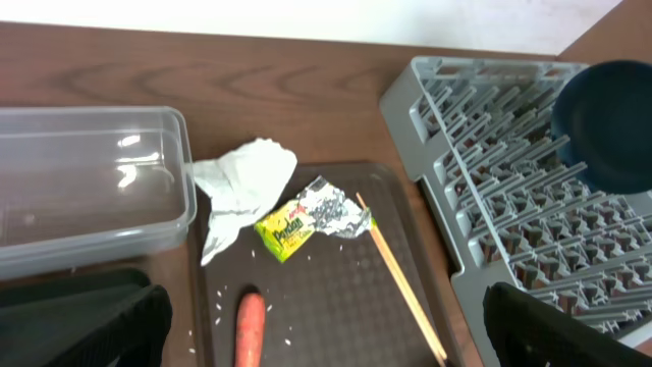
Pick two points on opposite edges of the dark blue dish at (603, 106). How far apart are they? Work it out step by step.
True span ~ 19.4 cm
Opposite edges: (602, 64), (602, 190)
Span in pixels = 190 - 64 = 126 px
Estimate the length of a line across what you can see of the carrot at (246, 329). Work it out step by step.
True span ~ 2.7 cm
Opposite edges: (236, 329), (263, 331)
Span in pixels = sqrt((263 - 236)**2 + (331 - 329)**2) = 27 px
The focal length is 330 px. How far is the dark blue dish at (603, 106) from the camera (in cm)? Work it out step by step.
Depth = focal length * true span / span in pixels = 330 * 19.4 / 126 = 50.8 cm
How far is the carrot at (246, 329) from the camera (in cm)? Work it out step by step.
Depth = focal length * true span / span in pixels = 330 * 2.7 / 27 = 33.0 cm
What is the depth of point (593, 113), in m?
0.535
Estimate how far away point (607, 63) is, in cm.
47.9
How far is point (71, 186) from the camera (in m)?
0.363
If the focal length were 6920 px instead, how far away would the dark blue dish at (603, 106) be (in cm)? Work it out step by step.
Depth = focal length * true span / span in pixels = 6920 * 19.4 / 126 = 1065.5 cm
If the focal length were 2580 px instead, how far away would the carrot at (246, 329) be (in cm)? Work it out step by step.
Depth = focal length * true span / span in pixels = 2580 * 2.7 / 27 = 258.0 cm
